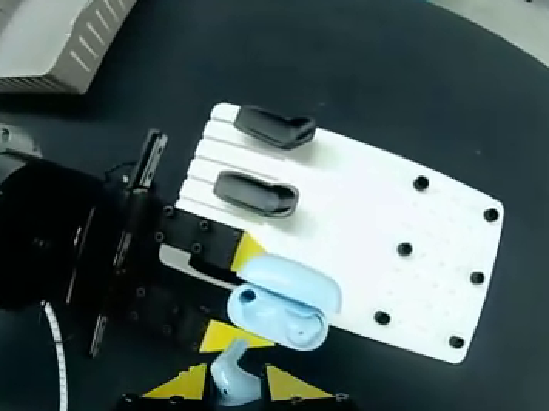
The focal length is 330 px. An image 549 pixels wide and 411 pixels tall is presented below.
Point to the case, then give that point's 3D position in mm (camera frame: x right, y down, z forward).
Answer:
(281,294), at (4, 41, 146)

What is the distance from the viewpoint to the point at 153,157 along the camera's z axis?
0.17 metres

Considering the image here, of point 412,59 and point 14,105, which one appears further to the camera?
point 14,105

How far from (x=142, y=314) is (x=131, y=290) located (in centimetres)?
1.4

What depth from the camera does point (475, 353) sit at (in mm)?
248

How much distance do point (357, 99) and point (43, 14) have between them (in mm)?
504

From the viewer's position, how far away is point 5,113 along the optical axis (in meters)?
0.34

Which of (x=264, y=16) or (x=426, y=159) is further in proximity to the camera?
(x=264, y=16)

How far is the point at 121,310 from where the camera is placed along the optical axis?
151mm

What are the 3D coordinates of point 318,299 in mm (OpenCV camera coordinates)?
(19, 39, 132)

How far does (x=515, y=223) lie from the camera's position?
270 millimetres

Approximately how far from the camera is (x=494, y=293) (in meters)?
0.26

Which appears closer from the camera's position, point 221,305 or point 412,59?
point 221,305

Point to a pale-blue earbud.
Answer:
(232, 374)

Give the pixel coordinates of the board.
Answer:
[401, 220]

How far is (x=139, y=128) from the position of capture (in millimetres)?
308

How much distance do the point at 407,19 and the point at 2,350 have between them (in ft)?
2.12

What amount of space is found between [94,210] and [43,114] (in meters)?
0.29

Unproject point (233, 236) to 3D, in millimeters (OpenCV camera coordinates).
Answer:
(-19, 14, 152)

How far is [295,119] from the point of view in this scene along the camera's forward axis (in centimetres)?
26.3
